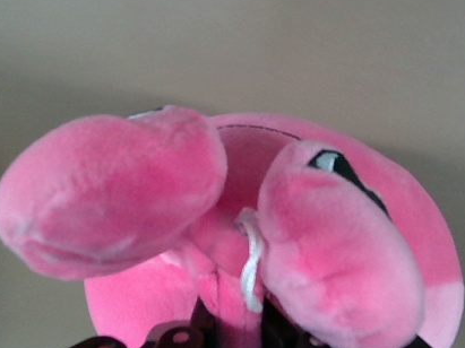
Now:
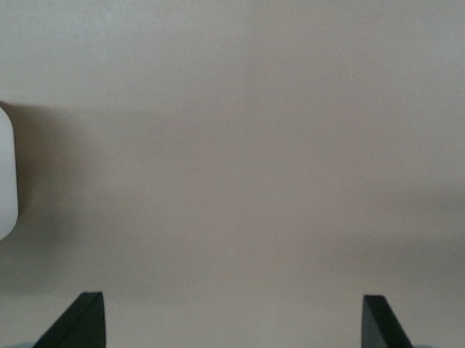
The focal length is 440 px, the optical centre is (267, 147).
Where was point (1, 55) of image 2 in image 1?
out of view
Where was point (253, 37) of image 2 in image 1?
[271, 69]
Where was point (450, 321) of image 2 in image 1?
out of view
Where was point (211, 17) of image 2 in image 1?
[208, 26]
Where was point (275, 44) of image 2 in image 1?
[304, 86]
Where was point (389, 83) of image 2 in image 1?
out of view
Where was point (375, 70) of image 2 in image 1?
[451, 152]
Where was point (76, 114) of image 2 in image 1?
out of view
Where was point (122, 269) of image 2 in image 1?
out of view
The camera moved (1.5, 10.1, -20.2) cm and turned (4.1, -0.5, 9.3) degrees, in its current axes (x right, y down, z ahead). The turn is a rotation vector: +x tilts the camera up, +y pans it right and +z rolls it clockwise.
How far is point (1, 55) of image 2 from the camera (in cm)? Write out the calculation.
Same point in image 1: out of view, so can't triangulate
Estimated depth ≈ 56.3 cm
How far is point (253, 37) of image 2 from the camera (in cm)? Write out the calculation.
Same point in image 1: (271, 69)
Lens distortion: small
Corrected for the turn = (271, 69) rotated by (-4.1, 0.5, -9.3) degrees = (265, 101)
Parallax in y = 101 - 37 = 64 px
Pixels from centre = 101 - 147 = -46 px
Depth = (focal length · move down - pixels from centre · move ahead) / parallax = (440 · 10.1 - (-46) · (-20.2)) / 64 = (4444 - 929.2) / 64 = 3514.8 / 64 = 54.9 cm
